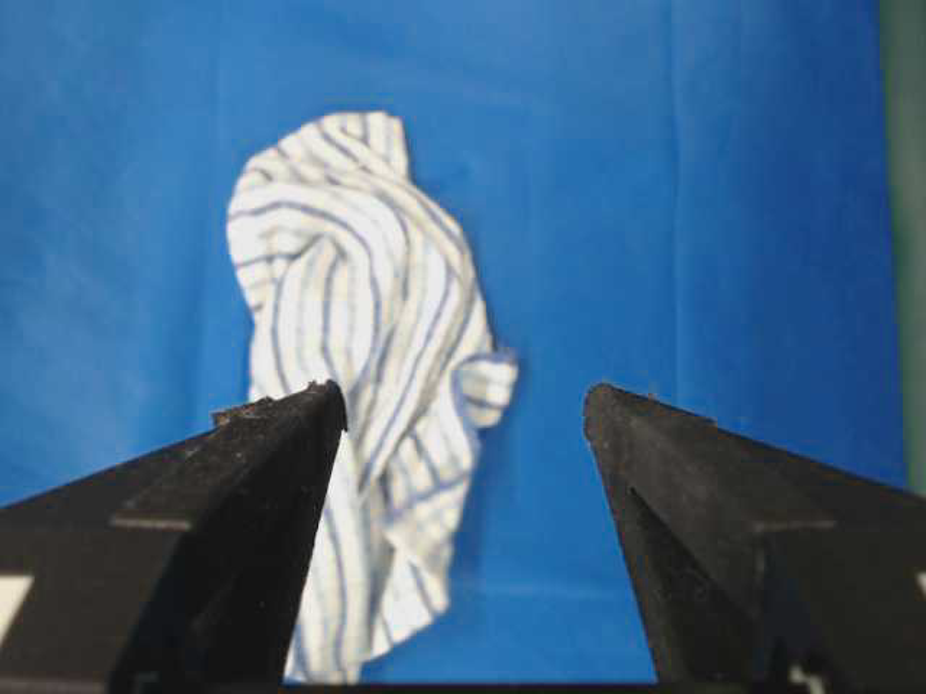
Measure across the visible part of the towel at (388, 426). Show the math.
Real size ≈ 28.1 cm
Edges: (346, 113), (416, 631)
Apparent size = √((416 - 346)² + (631 - 113)²) = 523 px
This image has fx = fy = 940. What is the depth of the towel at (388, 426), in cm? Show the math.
Depth = focal length × real size / apparent size = 940 × 28.1 / 523 = 50.5 cm
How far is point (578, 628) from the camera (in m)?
0.508
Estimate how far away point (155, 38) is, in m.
0.512
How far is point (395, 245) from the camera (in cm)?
51.0
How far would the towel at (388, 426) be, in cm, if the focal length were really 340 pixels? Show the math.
Depth = focal length × real size / apparent size = 340 × 28.1 / 523 = 18.3 cm
